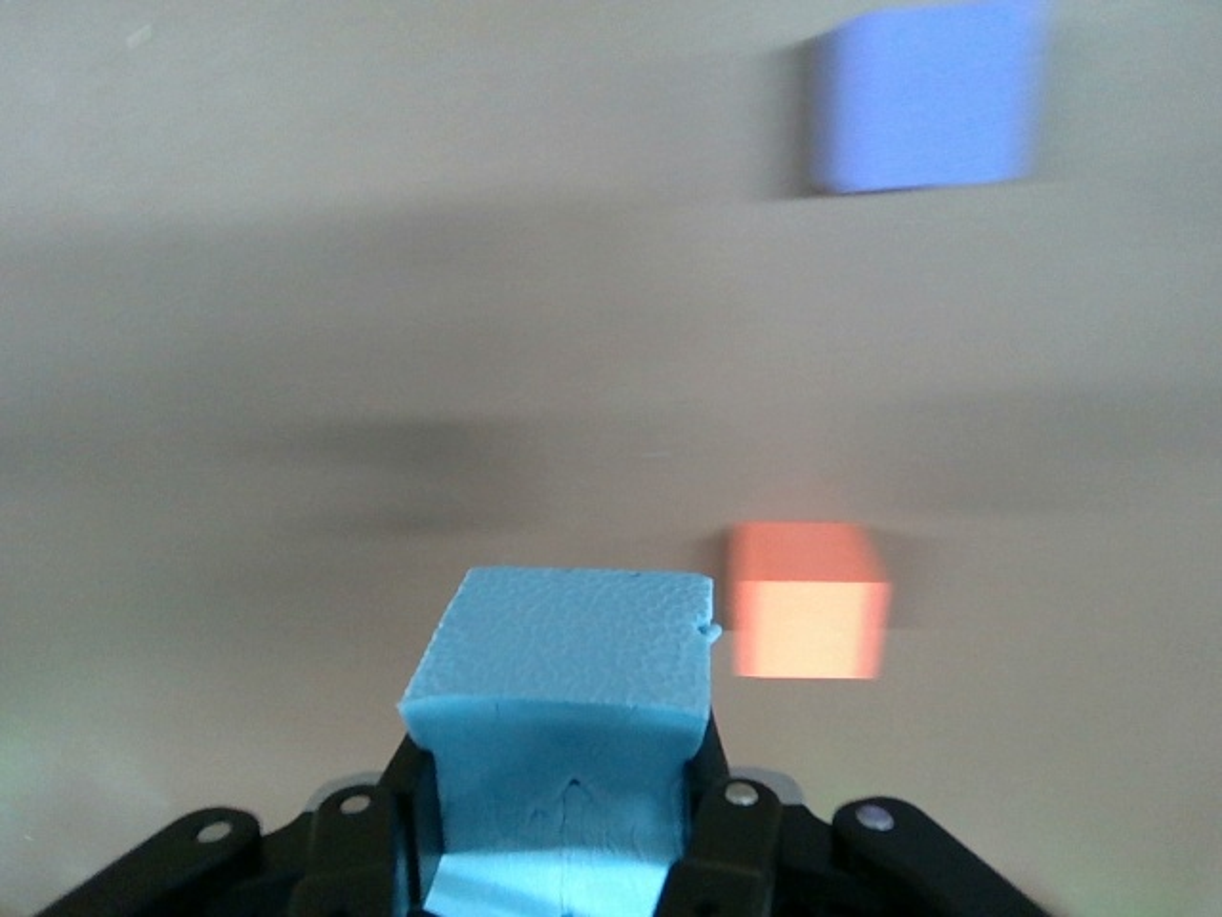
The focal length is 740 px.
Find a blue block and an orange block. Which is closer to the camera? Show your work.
Blue block: at (558, 696), depth ≈ 13.1 cm
Orange block: at (808, 583), depth ≈ 36.1 cm
Depths: 13.1 < 36.1
Closer: blue block
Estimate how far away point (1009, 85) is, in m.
0.26
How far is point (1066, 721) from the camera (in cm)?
45.3
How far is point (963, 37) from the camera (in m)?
0.25
